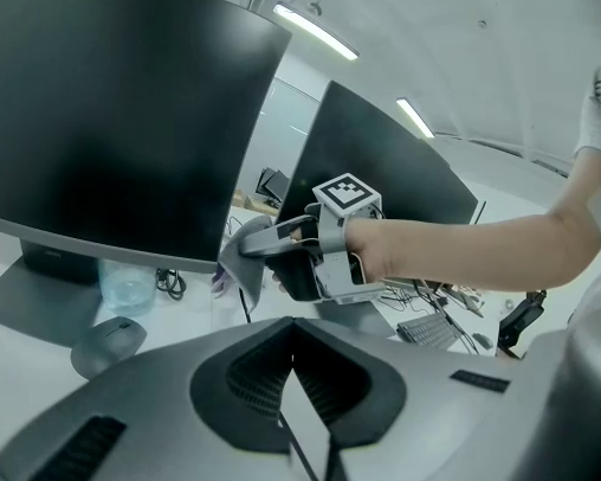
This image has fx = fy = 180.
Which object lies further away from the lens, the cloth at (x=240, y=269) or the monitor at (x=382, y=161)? The monitor
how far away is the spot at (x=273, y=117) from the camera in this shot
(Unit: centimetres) 230.5 cm
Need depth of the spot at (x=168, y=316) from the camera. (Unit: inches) 9.5 in
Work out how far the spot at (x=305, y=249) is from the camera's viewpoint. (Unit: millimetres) 235 mm
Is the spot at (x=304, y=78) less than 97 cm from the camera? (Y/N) N
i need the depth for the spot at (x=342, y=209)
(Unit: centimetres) 20.1 cm
